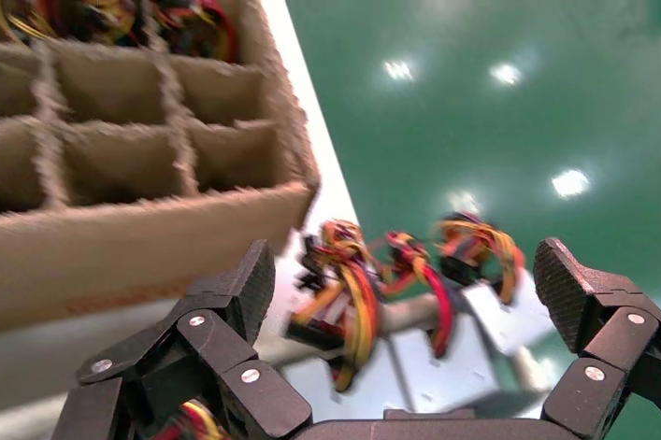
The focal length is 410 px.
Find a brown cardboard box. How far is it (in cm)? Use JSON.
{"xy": [146, 163], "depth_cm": 35.3}
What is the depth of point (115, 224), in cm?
29.0
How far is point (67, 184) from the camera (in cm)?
32.0
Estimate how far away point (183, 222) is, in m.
0.315
